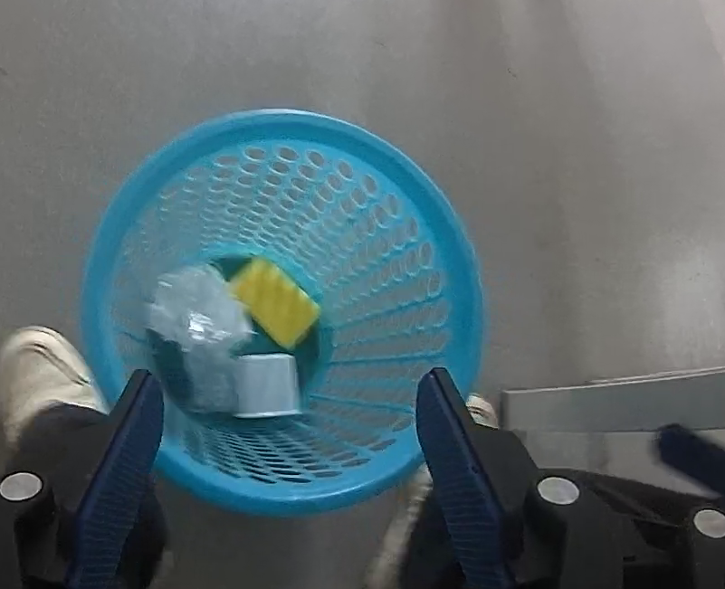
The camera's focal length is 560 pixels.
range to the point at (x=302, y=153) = 39.1cm
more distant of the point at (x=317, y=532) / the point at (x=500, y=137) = the point at (x=500, y=137)
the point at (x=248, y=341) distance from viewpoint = 54.2cm
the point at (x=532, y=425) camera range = 60.3cm
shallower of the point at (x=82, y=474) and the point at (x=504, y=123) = the point at (x=82, y=474)
